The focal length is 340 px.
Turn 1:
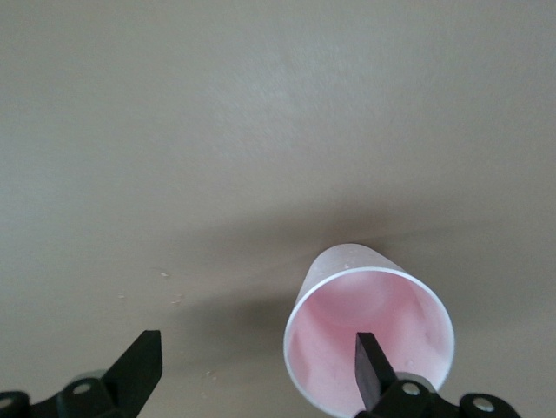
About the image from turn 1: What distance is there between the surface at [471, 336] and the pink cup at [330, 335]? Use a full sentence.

The distance from the surface at [471, 336] to the pink cup at [330, 335] is 103 millimeters.

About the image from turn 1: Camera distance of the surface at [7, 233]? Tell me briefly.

The surface at [7, 233] is at a depth of 250 millimeters.

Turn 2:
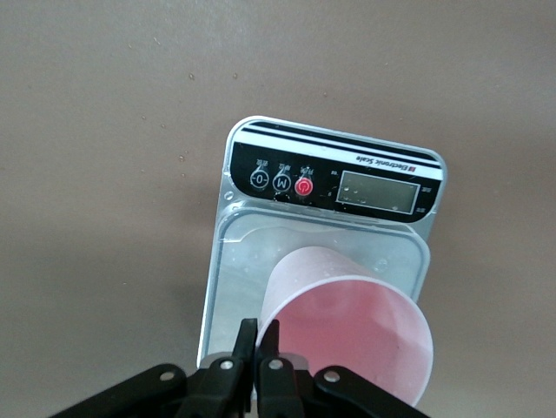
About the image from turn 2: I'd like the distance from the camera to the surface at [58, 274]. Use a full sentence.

The estimated depth of the surface at [58, 274] from the camera is 250 millimeters.

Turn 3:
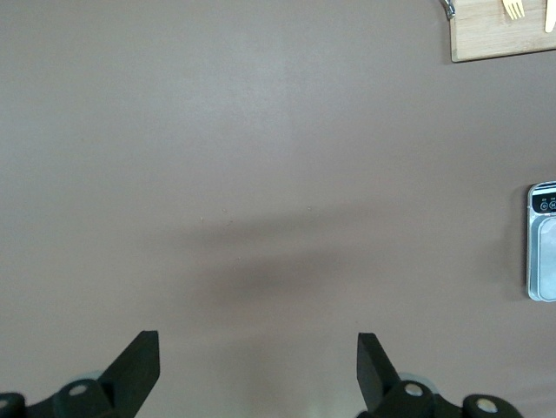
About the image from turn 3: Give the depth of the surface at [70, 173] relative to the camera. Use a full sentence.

Along the camera's viewing axis, the surface at [70, 173] is 518 millimeters out.

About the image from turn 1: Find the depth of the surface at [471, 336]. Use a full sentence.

The camera is separated from the surface at [471, 336] by 234 millimeters.

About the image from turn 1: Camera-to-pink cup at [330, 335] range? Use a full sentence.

The distance between the lens and the pink cup at [330, 335] is 220 millimeters.

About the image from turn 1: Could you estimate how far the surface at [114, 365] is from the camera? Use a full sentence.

The image puts the surface at [114, 365] at a depth of 119 millimeters.

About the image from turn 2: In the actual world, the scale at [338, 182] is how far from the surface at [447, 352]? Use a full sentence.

Going straight from the scale at [338, 182] to the surface at [447, 352] covers 200 millimeters.

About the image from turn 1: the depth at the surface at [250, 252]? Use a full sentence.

Measured from the camera, the surface at [250, 252] is 237 millimeters away.

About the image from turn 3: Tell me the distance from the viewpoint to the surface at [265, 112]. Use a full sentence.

The distance between the lens and the surface at [265, 112] is 511 millimeters.

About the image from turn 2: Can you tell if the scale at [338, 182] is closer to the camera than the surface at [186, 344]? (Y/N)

Y

